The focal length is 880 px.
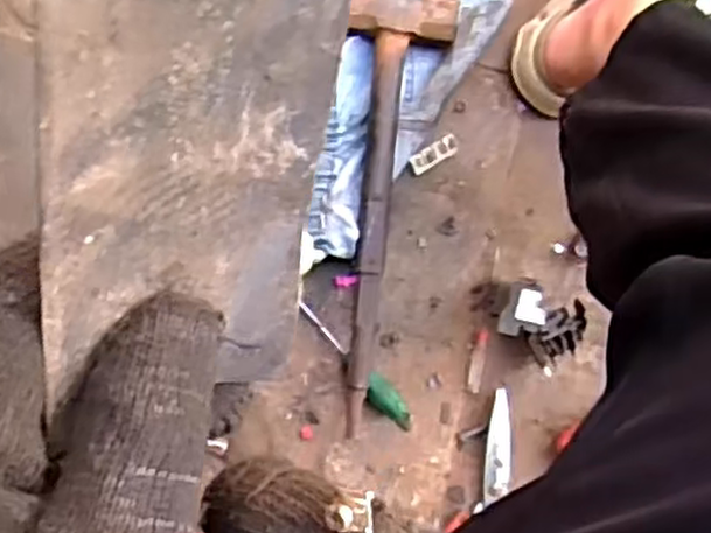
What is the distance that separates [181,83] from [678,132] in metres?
0.41

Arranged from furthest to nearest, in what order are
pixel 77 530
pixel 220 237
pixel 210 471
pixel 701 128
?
pixel 210 471, pixel 701 128, pixel 220 237, pixel 77 530

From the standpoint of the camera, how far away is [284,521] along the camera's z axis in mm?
186

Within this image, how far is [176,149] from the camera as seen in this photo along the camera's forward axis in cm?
15.3

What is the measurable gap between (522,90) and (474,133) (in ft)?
0.17

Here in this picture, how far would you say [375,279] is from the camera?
69.4 centimetres

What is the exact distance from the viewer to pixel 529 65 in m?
0.72

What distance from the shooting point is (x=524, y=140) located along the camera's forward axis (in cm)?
74.6

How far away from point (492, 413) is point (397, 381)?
8.5 centimetres

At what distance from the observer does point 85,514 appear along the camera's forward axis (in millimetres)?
156

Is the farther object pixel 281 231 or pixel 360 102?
pixel 360 102

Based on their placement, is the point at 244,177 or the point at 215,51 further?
the point at 244,177

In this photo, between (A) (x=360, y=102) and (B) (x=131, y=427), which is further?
(A) (x=360, y=102)

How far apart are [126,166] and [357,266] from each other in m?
0.56

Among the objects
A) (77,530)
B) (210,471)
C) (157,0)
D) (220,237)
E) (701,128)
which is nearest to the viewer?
(157,0)

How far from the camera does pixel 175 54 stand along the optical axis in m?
0.14

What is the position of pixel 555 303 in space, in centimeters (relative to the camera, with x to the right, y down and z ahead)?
(16.9, 3.2, 74.5)

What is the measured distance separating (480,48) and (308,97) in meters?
0.58

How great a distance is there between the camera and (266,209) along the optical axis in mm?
178

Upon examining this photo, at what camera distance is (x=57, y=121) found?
129 millimetres

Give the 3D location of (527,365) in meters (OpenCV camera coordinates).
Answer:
(0.146, 0.084, 0.745)

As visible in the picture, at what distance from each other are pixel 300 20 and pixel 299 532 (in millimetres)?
105

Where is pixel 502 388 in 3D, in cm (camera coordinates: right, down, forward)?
(12.4, 10.4, 74.0)
